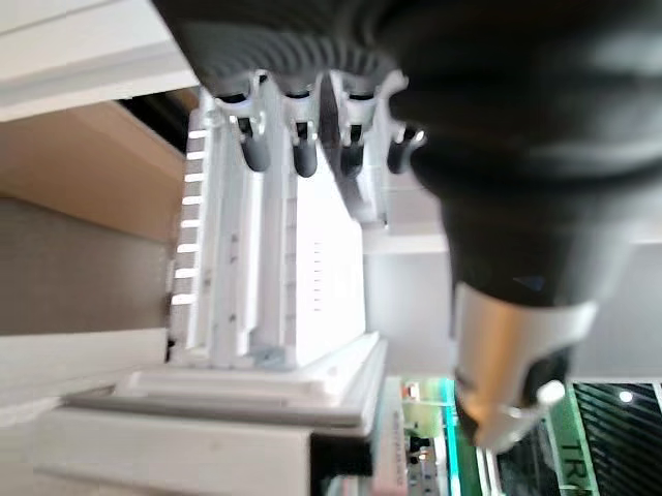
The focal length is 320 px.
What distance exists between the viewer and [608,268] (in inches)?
2.43

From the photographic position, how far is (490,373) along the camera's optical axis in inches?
3.43

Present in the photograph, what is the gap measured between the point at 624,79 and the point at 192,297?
402 millimetres

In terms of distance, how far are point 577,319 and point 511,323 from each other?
13mm

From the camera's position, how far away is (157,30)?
1.012 feet

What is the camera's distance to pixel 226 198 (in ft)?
1.324

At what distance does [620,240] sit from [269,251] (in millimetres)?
352

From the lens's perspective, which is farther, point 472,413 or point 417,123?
point 472,413

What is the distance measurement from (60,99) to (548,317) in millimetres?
494

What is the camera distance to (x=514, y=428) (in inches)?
3.86

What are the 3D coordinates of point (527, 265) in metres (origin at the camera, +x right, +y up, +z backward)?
(0.036, 0.000, -0.062)

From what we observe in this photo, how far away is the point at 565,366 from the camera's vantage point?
0.082 metres

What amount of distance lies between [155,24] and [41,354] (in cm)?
86.6

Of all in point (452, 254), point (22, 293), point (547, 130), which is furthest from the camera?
point (22, 293)

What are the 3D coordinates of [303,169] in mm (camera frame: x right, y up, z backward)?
(-21, 60, -200)

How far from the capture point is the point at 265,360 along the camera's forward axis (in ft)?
1.168

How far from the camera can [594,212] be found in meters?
0.055

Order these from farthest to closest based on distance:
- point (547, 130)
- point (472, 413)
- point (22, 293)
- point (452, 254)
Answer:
point (22, 293)
point (472, 413)
point (452, 254)
point (547, 130)

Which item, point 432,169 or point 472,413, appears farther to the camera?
point 472,413

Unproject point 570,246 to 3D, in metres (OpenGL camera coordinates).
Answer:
(0.041, 0.004, -0.058)

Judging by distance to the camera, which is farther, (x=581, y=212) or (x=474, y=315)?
(x=474, y=315)

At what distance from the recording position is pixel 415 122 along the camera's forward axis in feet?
0.209
